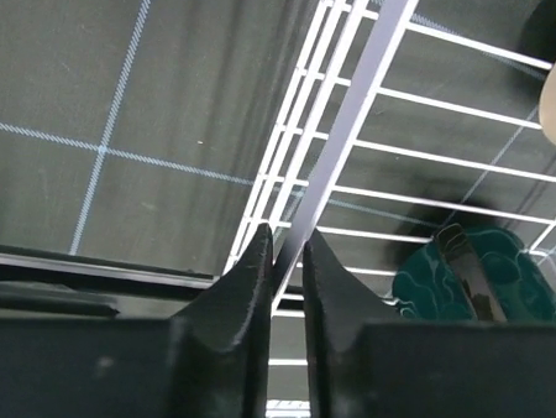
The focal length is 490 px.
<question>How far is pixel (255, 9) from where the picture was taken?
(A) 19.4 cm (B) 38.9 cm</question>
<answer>(A)</answer>
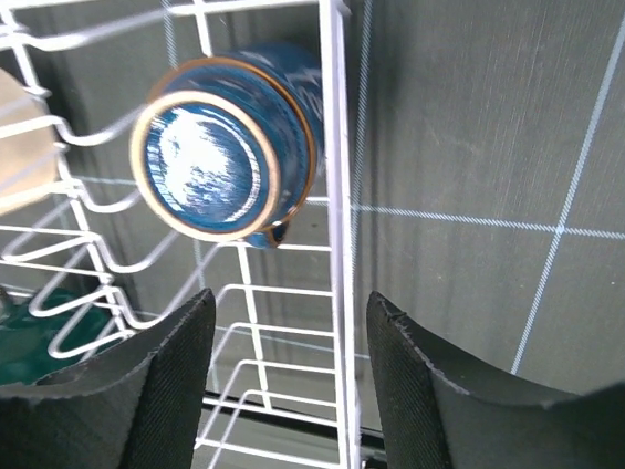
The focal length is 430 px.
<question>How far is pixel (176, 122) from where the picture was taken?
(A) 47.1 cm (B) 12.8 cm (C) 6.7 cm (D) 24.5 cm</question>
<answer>(B)</answer>
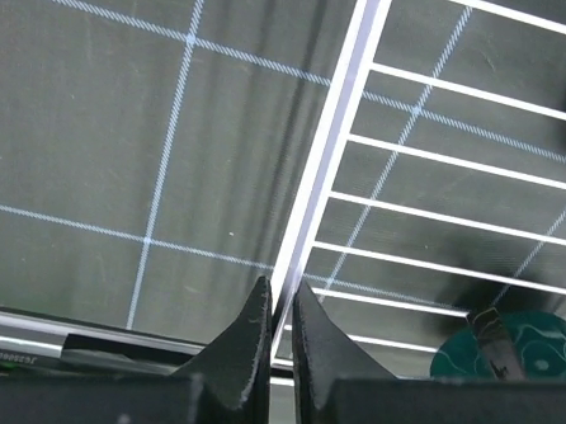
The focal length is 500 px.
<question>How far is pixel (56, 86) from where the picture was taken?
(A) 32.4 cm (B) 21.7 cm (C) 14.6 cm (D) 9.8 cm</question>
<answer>(B)</answer>
